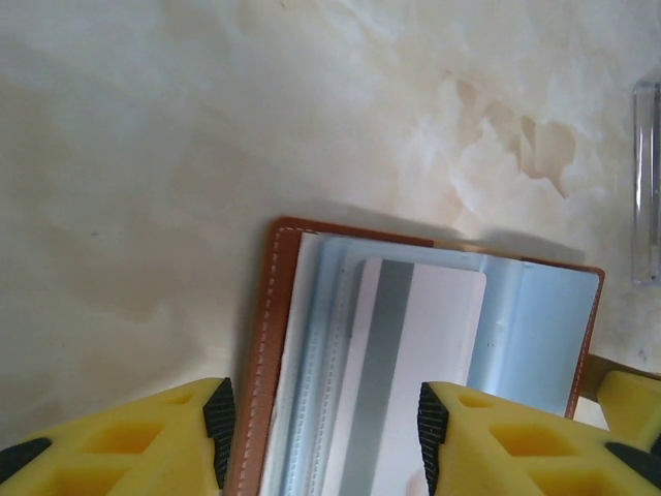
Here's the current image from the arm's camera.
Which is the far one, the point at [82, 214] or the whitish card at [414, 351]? whitish card at [414, 351]
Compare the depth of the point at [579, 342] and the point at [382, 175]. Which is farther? point at [579, 342]
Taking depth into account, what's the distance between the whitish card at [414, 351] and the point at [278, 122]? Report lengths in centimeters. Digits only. 8.3
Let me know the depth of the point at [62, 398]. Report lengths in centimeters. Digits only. 9.0
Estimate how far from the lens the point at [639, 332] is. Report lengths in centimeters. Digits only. 23.4
